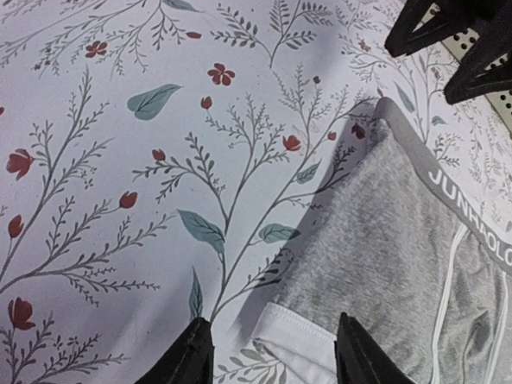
Input: If I wanted my jaws lined up with the grey cloth at pixel (375,261), how far would I slide sideways?
Output: I'd say 0.062 m to the right.
Input: Robot self-check: advance 0.2 m in gripper direction; still short of the grey cloth at pixel (375,261)?
Output: no
